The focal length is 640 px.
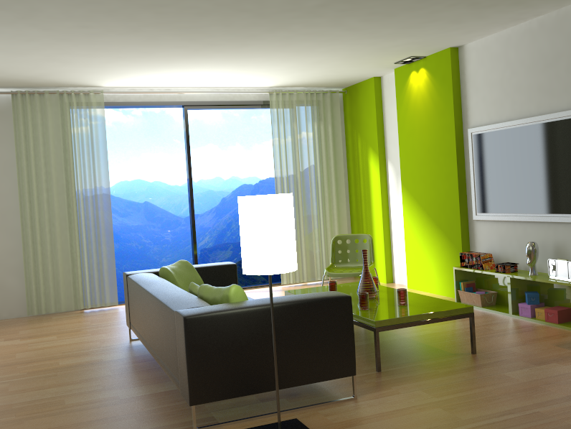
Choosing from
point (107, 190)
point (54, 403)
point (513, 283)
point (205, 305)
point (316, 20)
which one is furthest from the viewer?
point (107, 190)

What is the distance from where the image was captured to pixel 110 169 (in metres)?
13.7

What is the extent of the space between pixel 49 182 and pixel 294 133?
10.4ft

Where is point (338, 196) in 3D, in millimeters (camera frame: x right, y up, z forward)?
(724, 247, 8733)

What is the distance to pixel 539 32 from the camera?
555cm

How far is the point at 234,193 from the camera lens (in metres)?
14.5

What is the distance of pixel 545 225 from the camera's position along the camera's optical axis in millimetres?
5654

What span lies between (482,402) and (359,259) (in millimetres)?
3208

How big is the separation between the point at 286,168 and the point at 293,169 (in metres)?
0.09

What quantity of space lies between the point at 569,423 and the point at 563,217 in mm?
2603

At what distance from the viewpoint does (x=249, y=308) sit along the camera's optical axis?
3.52 metres

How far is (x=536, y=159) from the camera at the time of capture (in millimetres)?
5644

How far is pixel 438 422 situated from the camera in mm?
3343

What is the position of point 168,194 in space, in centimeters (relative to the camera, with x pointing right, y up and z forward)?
(-262, 45, 1421)

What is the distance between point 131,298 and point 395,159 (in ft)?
12.9

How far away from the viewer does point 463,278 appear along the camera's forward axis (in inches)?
257

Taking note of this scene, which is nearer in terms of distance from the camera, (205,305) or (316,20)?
(205,305)

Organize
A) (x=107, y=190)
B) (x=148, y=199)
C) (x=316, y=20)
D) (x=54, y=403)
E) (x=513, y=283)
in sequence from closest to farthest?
(x=54, y=403), (x=316, y=20), (x=513, y=283), (x=107, y=190), (x=148, y=199)

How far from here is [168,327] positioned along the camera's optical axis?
384 centimetres

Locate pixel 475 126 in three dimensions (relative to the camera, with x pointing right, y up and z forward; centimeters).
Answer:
(193, 89, 644)

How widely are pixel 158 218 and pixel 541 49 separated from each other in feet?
33.1

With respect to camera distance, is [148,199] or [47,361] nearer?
[47,361]

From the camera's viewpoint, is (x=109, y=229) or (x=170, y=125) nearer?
(x=109, y=229)
